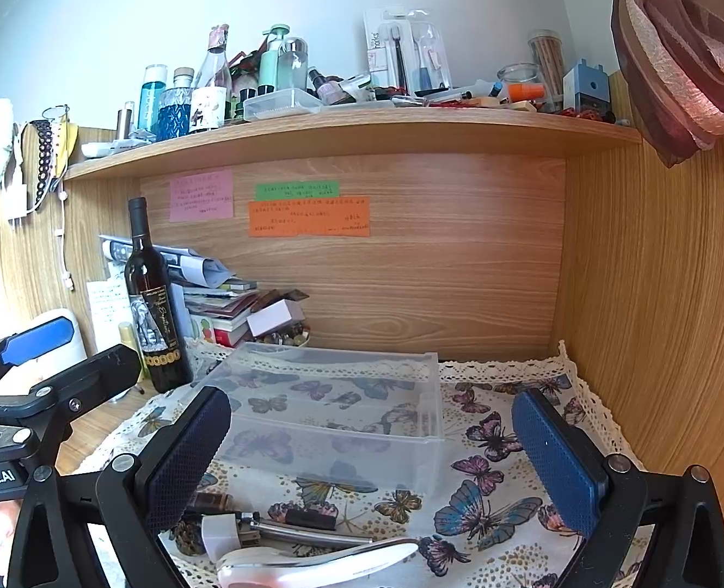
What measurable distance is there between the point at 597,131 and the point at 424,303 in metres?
0.37

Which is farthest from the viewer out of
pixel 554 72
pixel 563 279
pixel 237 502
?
pixel 563 279

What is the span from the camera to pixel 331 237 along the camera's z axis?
53.0cm

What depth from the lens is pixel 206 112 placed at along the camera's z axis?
0.32 m

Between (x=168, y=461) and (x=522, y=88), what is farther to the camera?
(x=522, y=88)

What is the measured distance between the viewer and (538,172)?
0.45 meters

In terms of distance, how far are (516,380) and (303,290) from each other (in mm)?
368

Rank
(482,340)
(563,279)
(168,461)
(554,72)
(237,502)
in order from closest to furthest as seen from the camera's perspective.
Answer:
(168,461) → (237,502) → (554,72) → (563,279) → (482,340)

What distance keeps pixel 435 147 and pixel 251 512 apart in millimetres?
471

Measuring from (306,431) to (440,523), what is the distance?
5.67 inches

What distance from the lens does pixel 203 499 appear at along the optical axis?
0.785 ft

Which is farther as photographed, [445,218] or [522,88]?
[445,218]

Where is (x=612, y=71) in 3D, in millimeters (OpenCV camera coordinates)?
(292, -266, 247)

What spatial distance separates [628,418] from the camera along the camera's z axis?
25.6 centimetres

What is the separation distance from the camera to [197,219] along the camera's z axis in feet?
1.82

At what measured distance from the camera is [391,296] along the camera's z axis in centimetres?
54.0

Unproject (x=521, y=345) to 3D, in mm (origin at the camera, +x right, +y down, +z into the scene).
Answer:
(271, 88, 525)

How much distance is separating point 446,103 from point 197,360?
1.625 ft

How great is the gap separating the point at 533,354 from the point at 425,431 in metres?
0.28

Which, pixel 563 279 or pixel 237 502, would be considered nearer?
pixel 237 502

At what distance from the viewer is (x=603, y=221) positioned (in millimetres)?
332

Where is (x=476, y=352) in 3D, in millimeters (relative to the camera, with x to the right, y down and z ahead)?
(194, 98, 542)

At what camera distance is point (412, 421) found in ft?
1.25
